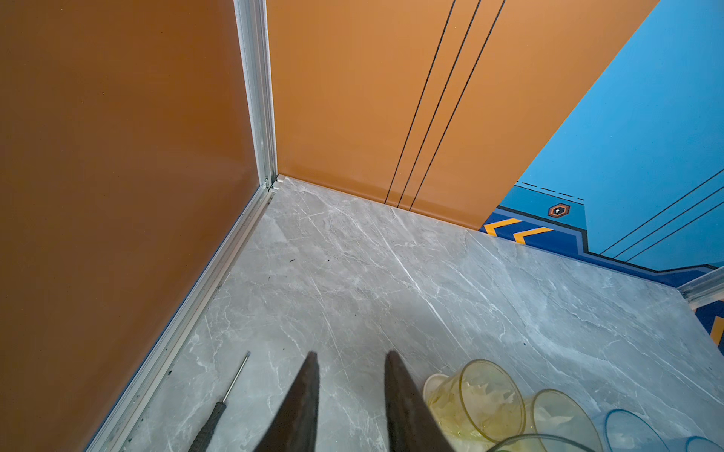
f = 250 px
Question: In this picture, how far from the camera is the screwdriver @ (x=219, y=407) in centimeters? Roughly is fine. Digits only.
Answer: 37

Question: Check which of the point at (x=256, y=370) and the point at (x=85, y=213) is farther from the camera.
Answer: point at (x=256, y=370)

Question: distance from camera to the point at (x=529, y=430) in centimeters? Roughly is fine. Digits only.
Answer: 30

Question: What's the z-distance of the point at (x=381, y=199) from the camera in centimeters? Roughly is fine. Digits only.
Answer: 73

